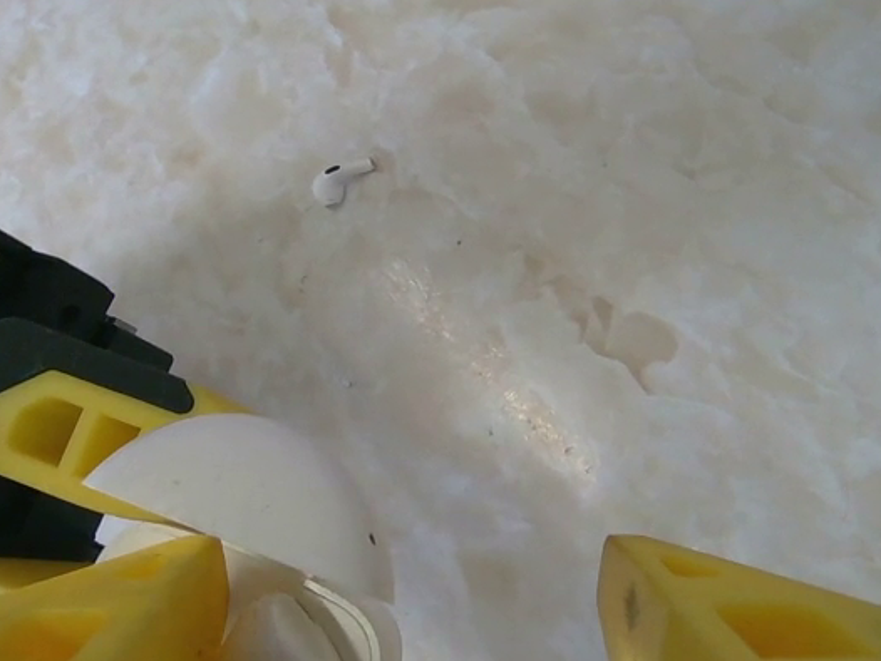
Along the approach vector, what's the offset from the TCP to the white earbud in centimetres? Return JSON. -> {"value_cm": 25.5}
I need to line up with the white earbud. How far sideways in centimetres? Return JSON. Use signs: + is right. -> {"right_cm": -3.4}
